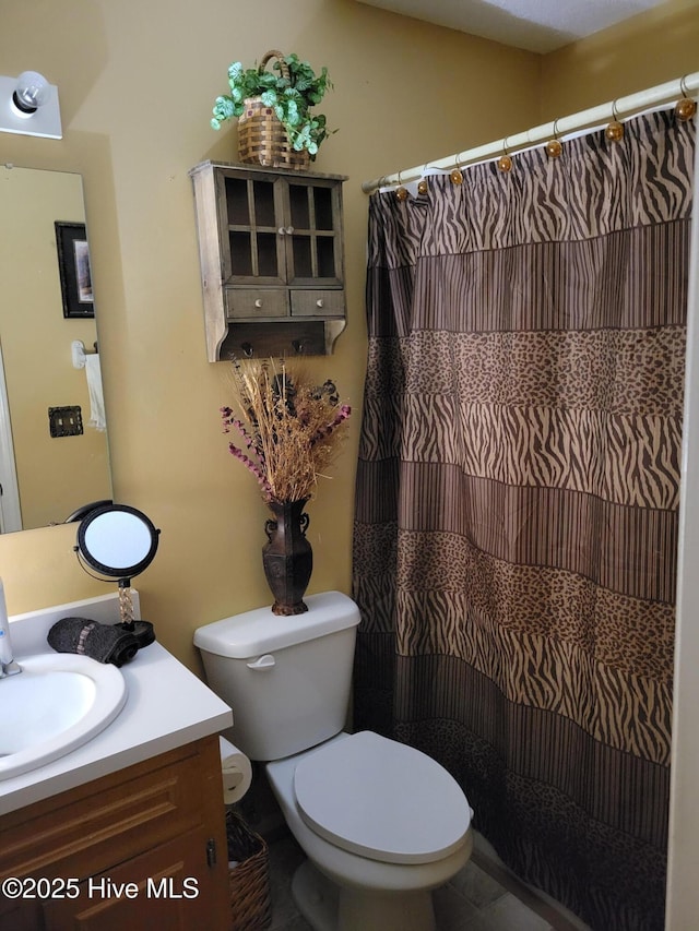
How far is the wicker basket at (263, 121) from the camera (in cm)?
172.8
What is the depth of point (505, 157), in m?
1.66
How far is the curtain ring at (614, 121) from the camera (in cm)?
146.8
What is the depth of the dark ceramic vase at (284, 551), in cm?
191.2
